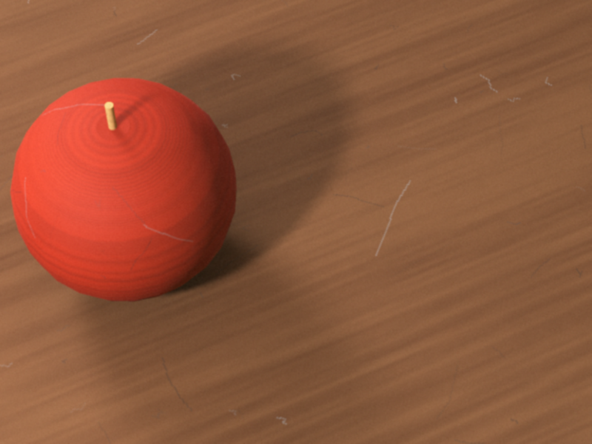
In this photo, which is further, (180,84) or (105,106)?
(180,84)

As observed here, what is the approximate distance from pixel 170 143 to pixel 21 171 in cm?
4.7

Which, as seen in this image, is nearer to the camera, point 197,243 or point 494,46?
point 197,243

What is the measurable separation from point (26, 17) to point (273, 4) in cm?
8.8

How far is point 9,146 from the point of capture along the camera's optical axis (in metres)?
0.613

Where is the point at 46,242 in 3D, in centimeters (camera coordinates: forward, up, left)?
(53.9, -0.6, 7.4)

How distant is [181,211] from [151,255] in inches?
0.63

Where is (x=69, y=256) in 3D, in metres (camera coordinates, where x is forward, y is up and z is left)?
(0.537, -0.010, 0.067)

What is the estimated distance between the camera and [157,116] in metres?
0.540

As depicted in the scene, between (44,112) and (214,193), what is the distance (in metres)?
0.059

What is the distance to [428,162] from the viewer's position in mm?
605

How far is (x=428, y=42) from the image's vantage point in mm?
634

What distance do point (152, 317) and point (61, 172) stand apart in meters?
0.065

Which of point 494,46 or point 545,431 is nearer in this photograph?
point 545,431

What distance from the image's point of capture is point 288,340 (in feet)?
1.859

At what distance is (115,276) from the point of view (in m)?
0.539

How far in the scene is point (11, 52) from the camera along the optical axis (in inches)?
25.07

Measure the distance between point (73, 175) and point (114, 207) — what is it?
1.6 cm

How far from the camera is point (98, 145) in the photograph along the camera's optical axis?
0.533 m

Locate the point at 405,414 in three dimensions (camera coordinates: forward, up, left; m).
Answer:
(0.551, -0.058, -0.033)

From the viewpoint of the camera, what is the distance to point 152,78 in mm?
629
